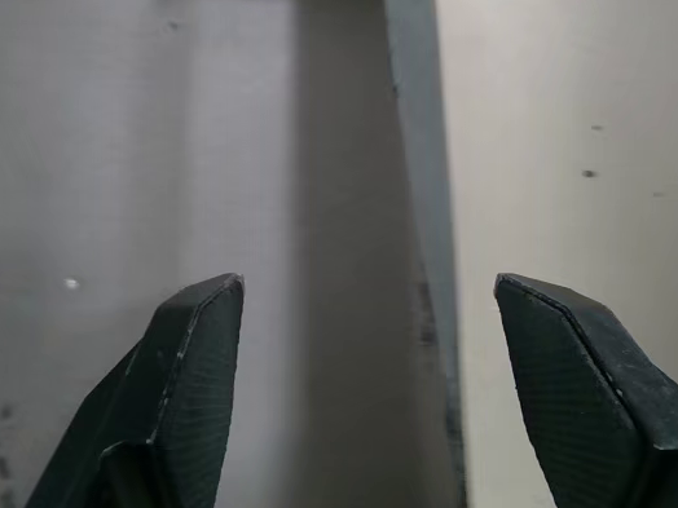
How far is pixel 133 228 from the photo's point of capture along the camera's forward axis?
11.8cm

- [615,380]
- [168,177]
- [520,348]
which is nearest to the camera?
[615,380]

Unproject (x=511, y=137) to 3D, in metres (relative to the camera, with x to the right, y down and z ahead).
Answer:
(0.045, -0.030, 0.133)

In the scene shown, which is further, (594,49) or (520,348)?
(594,49)

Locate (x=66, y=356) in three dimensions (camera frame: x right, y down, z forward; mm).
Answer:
(-60, 22, 109)

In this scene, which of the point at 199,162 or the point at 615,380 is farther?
the point at 199,162

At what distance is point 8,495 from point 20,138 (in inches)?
3.17

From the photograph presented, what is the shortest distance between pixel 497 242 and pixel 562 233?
18mm

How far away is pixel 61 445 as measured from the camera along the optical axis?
0.06 meters

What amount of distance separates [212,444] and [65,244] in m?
0.07

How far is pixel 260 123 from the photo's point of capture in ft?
0.42

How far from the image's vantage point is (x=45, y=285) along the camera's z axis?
0.11 meters

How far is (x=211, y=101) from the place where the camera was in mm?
127

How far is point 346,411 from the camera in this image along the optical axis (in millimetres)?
111

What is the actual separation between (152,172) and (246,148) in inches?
0.93

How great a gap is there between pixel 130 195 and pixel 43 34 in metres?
0.05

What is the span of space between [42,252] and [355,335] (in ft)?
0.24

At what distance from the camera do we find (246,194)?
123 mm

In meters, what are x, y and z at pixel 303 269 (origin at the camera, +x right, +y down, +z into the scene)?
(-0.008, 0.004, 0.119)

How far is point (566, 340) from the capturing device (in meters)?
0.07

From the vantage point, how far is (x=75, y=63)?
12.6 cm

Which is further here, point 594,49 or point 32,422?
point 594,49

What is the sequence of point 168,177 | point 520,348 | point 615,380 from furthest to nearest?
point 168,177 > point 520,348 > point 615,380
